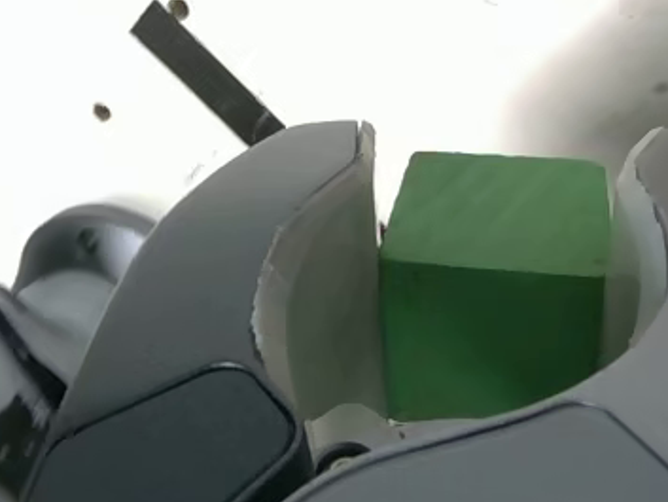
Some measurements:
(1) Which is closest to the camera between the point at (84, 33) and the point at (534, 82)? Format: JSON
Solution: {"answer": "point at (534, 82)"}
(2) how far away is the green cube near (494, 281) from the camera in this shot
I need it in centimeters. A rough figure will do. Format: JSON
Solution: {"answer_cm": 12}
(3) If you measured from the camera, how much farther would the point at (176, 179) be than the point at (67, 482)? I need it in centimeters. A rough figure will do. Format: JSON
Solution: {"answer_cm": 26}
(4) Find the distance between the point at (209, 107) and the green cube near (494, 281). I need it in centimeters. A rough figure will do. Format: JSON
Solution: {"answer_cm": 21}
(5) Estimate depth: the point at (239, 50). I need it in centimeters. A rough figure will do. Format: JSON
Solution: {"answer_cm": 29}
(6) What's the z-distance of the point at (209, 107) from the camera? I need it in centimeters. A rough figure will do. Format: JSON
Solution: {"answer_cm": 30}
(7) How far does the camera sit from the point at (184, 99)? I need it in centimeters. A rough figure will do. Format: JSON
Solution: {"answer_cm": 30}
